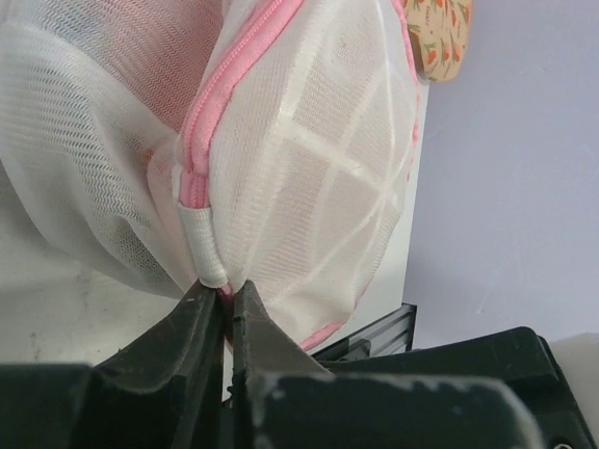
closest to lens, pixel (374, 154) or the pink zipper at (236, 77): the pink zipper at (236, 77)
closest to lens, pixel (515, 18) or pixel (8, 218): pixel (8, 218)
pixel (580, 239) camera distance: 26 inches
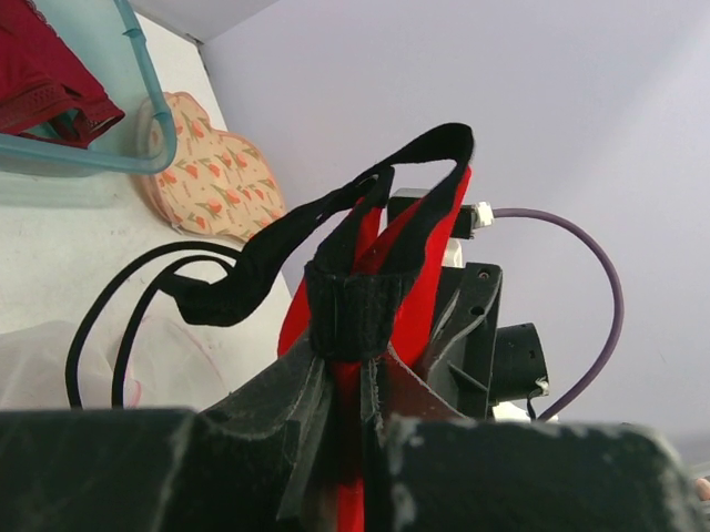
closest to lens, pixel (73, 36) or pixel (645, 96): pixel (73, 36)
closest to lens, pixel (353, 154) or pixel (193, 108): pixel (193, 108)
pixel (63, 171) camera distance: 18 inches
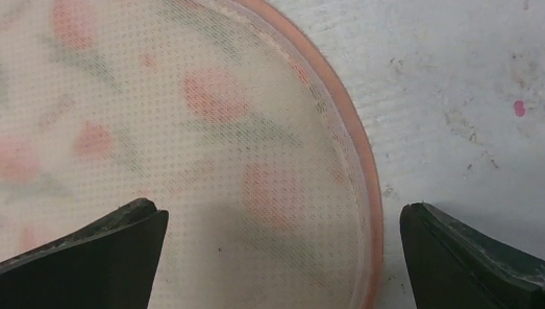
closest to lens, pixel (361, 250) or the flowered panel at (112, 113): pixel (361, 250)
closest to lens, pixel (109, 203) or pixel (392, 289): pixel (392, 289)
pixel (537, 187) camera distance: 6 inches
